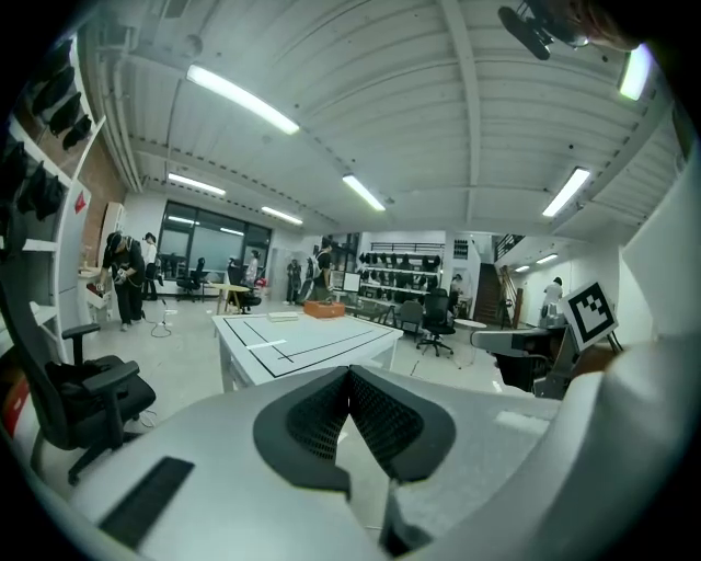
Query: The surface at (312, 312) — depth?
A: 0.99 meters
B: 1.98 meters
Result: A
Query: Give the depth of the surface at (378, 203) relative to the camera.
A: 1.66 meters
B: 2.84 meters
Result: B
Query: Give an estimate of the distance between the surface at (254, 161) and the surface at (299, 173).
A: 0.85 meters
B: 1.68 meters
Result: A
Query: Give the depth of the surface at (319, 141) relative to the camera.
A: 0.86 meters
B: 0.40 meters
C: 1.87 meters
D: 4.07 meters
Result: C
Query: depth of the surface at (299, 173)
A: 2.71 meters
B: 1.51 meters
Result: A
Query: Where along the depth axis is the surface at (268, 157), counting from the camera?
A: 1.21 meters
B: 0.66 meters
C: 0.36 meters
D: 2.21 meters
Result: D
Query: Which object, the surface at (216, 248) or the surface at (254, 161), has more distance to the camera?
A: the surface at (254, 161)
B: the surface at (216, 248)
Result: B
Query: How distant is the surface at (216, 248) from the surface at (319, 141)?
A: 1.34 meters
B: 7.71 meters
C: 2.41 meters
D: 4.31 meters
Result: D
